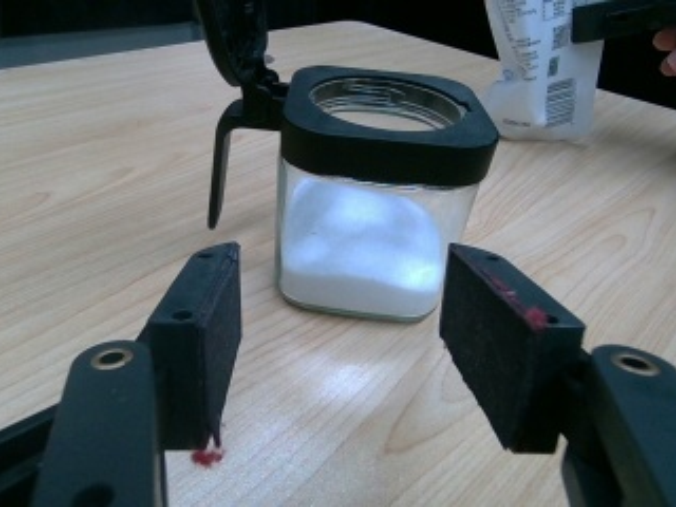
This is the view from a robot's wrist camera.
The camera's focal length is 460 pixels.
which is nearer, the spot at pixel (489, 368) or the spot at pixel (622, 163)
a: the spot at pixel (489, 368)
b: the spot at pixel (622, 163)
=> a
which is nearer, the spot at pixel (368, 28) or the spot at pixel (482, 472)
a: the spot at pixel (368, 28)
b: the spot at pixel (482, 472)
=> b
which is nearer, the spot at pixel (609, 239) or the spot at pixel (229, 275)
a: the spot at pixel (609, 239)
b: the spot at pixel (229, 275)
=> b
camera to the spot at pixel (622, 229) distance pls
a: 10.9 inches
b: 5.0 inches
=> a
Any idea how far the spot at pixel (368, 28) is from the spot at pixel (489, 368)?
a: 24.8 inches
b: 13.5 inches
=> a
